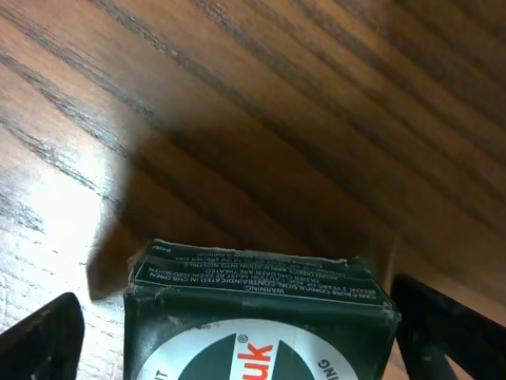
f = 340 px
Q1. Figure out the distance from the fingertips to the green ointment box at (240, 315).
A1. Distance from the claw tips to the green ointment box at (240, 315) is estimated at 25 mm.

